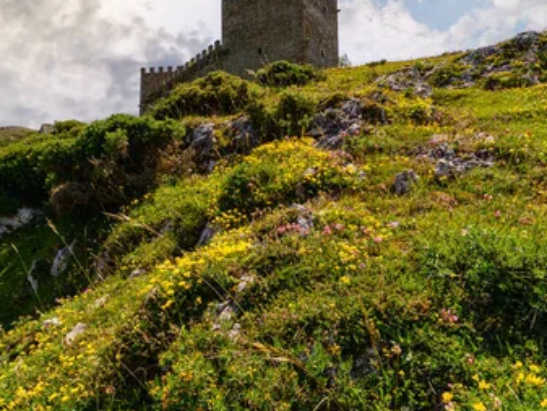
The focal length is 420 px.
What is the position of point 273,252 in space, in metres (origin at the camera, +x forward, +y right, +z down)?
(5.95, 0.01, 0.68)

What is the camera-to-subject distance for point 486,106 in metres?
14.9

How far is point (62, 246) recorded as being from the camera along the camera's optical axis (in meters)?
12.1

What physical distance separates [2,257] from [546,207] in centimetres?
1496

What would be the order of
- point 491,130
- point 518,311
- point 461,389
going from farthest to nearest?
point 491,130, point 518,311, point 461,389

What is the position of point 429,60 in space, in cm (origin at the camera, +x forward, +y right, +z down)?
(2606, 980, -903)

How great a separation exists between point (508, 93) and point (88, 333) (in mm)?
16984

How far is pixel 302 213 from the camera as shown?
278 inches

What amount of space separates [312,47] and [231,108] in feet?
83.1

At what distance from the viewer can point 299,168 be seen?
913 centimetres

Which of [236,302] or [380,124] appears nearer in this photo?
[236,302]

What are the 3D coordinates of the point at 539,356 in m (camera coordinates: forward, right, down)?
(3.81, 2.52, 1.43)

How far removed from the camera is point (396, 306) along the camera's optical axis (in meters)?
4.51

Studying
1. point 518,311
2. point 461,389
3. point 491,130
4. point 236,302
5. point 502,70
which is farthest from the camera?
point 502,70

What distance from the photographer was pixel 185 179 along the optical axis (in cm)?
1206

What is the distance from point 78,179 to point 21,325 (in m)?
5.02

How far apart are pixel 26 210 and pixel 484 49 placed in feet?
78.3

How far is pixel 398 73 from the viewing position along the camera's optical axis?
24292mm

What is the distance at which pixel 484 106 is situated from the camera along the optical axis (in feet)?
49.0

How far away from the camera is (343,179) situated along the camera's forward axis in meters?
8.60

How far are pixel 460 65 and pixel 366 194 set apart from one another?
18.3m

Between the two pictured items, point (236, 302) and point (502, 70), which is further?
point (502, 70)

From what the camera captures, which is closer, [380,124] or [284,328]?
[284,328]
